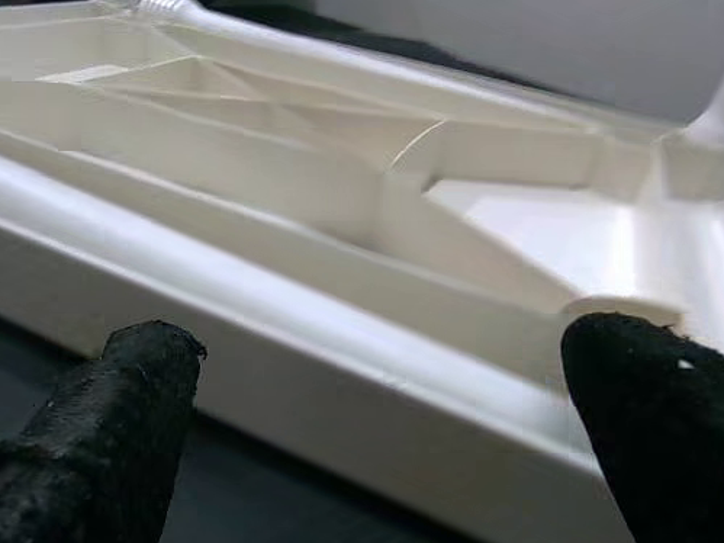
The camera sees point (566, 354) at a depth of 10.0 centimetres.
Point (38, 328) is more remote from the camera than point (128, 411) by 10.3 centimetres.
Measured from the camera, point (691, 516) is 6.9 centimetres away.
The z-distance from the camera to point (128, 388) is 7.3 centimetres.
